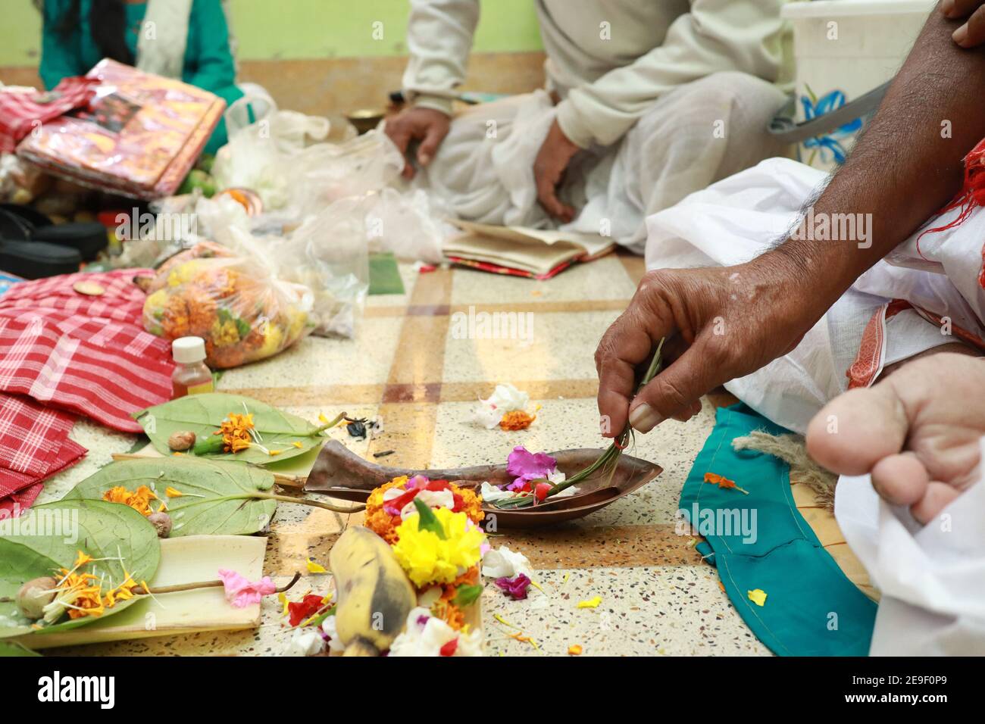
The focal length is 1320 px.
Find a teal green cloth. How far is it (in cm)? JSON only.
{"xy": [771, 547], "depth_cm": 110.6}
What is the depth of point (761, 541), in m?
1.11
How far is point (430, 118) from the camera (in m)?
2.15
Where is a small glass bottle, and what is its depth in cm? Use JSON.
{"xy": [190, 367], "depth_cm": 136.3}
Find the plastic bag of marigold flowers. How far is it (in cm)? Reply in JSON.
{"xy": [229, 310], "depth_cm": 146.3}
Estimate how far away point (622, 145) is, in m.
1.97
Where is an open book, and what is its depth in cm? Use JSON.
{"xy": [523, 248], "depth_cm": 192.5}
